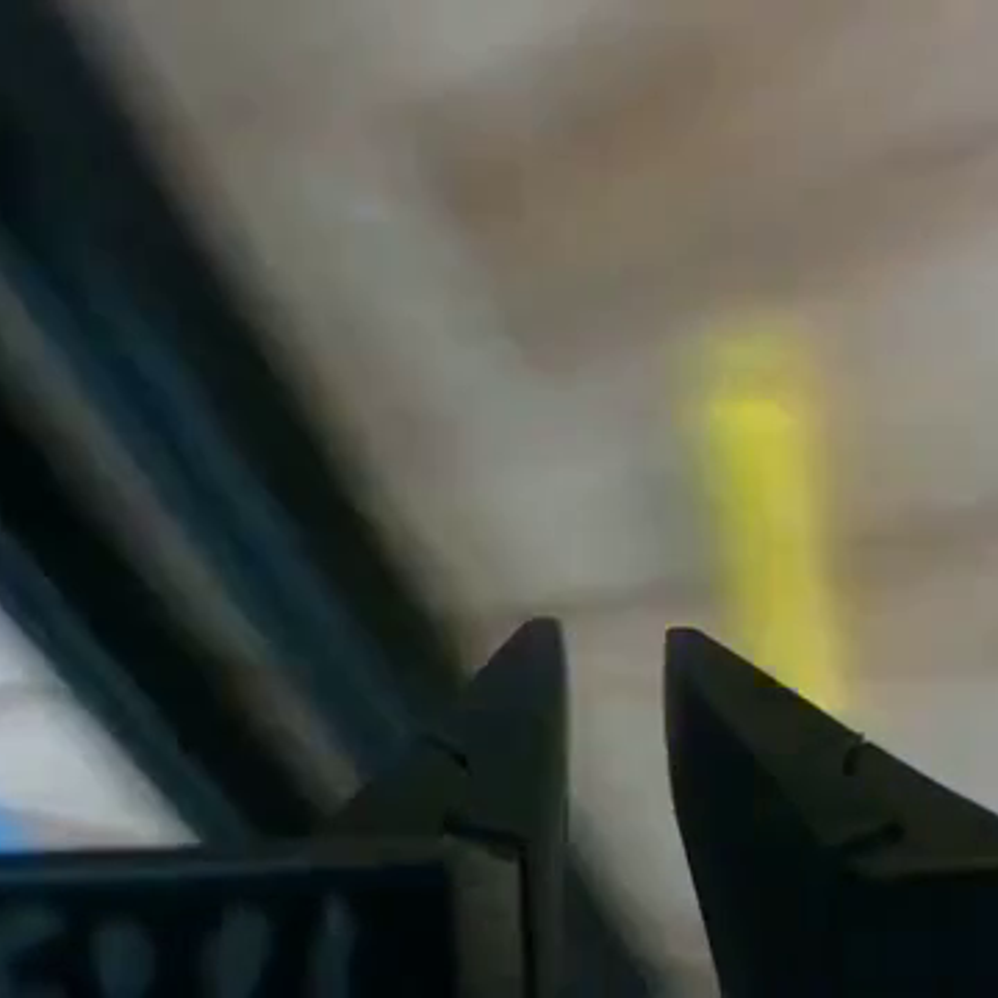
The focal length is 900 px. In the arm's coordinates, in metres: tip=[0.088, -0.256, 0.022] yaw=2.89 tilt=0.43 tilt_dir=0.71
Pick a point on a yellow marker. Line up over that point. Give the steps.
Yellow marker: at (760, 528)
Going straight down, the gripper lands at: (653, 542)
Gap right in the image ≈ 0.015 m
Gap up in the image ≈ 0.007 m
Image right, in the arm's axes = (cos(yaw), sin(yaw)) = (cos(2.89), sin(2.89)) = (-0.969, 0.249)
Image up, in the arm's axes = (-sin(yaw), cos(yaw)) = (-0.249, -0.969)
Move = gap right · image right + gap up · image up = 0.015 · (-0.969, 0.249) + 0.007 · (-0.249, -0.969) = (-0.016, -0.003) m
New position = tip + move = (0.088, -0.256) + (-0.016, -0.003) = (0.072, -0.259) m
Distance to move = √((-0.016)² + (-0.003)²) = 0.016 m
Lined up already (within 0.02 m)? 0.016 < 0.02, so yes
